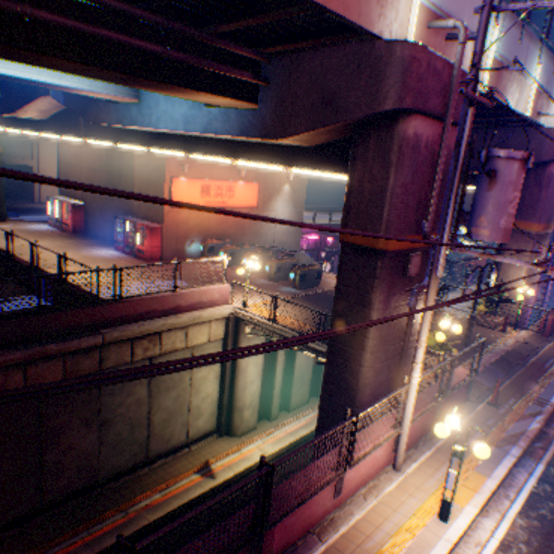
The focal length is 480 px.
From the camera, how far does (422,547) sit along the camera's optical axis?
28.0 feet

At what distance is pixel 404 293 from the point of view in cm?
1279

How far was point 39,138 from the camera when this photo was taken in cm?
4545

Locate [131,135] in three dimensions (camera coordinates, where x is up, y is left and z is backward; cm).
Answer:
(548, 560, -1958)

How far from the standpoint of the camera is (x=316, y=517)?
8.81 meters

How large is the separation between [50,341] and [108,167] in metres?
17.6

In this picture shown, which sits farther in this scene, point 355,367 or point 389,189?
point 355,367

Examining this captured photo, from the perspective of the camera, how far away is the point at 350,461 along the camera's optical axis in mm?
8903

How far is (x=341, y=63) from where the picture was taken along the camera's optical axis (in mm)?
11098

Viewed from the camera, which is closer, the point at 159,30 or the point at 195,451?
the point at 159,30

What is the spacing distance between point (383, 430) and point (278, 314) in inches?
412

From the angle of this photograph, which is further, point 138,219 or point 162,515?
point 138,219

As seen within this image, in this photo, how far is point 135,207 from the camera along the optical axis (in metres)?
29.1

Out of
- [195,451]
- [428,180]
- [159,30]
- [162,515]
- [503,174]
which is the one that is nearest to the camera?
[503,174]

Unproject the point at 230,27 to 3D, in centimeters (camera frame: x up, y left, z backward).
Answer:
(532, 94, -1068)

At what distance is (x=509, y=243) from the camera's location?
22590 millimetres

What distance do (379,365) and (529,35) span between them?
13.2 meters

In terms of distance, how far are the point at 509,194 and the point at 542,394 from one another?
1030 cm

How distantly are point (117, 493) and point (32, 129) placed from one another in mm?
18109

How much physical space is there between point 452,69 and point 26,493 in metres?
17.9

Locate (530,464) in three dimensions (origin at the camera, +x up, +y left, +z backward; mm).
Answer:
(-4865, -6598, -11767)

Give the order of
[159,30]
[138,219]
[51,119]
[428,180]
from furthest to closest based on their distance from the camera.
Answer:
[138,219], [51,119], [428,180], [159,30]

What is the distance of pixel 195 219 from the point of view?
28983mm
